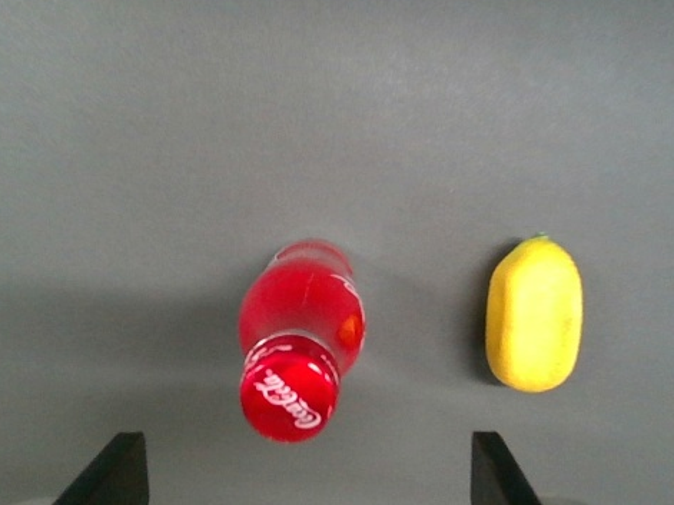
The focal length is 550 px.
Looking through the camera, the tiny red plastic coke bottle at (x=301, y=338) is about 15.8 centimeters away.
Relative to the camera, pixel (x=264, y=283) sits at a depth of 21.5 centimeters.
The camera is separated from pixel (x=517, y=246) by 33.7 centimeters.
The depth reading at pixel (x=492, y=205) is 33.4 centimeters.
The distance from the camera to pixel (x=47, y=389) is 33.6 centimeters.
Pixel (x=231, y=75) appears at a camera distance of 31.9 centimeters.
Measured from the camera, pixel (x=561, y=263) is 29.8 centimeters away.
